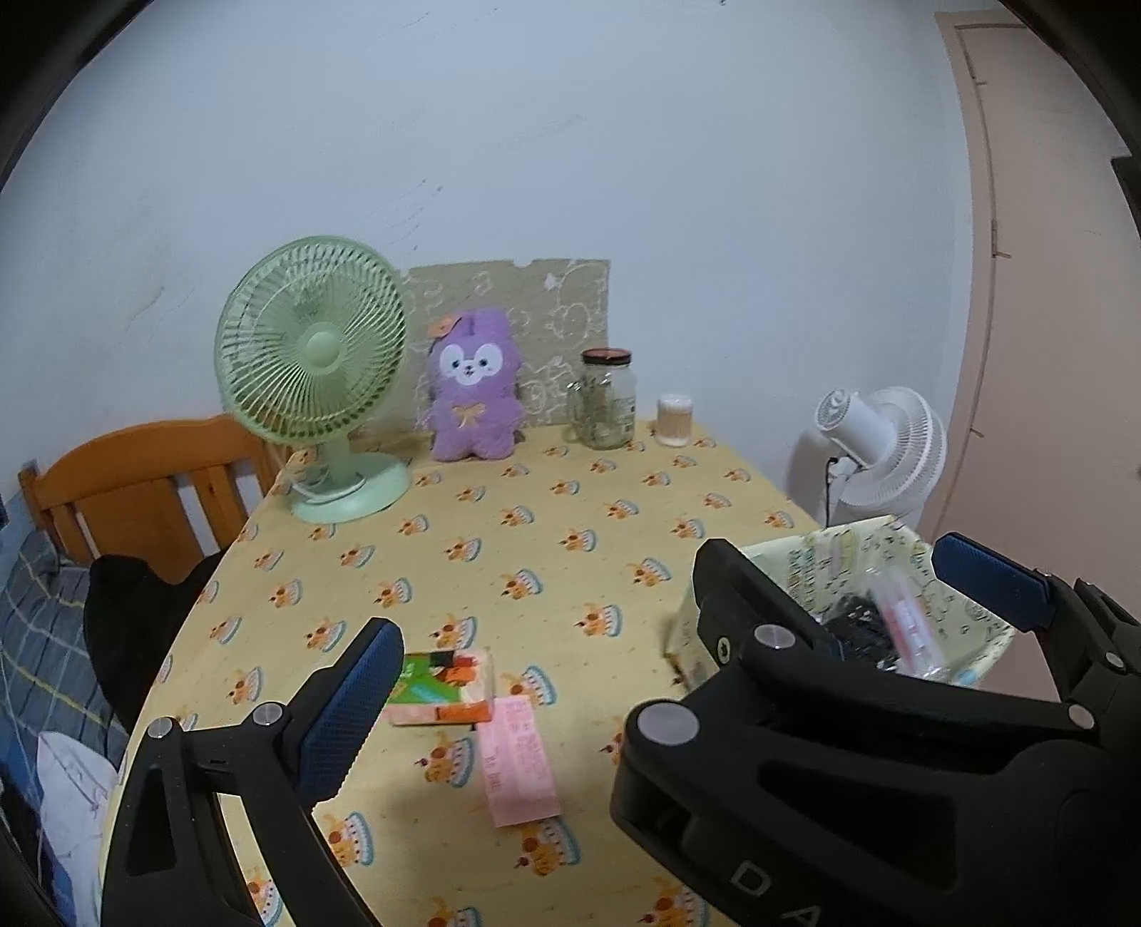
Q: Towing the purple plush and the green-orange tissue pack away from the lens together, is the green-orange tissue pack the trailing one?
[A] yes
[B] no
A: [A] yes
Q: A crop window starts centred on the image; to move it farther from the white fan near (885, 450), should it slide right or left?
[A] right
[B] left
A: [B] left
Q: If you push the box near (842, 564) toward the centre of the photo, on which side of it are you, left or right?
[A] right
[B] left
A: [A] right
Q: Using top-left origin pixel coordinates, which of the white fan near (885, 450) or the green-orange tissue pack has the maximum vertical coordinate?
[A] the white fan
[B] the green-orange tissue pack
A: [B] the green-orange tissue pack
Q: If the robot turns its camera a little to the left, does the white fan near (885, 450) move toward the middle of the view?
[A] no
[B] yes
A: [A] no
Q: I want a half-size crop that excludes the part of the box near (842, 564). Which half do I discard, right or left?
[A] right
[B] left
A: [A] right
